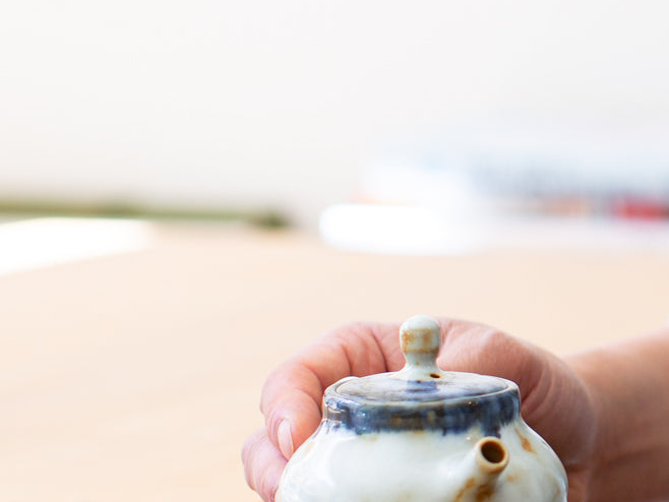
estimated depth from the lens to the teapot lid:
65.0 centimeters
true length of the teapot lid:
5.7 centimeters
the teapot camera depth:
63.3 centimeters
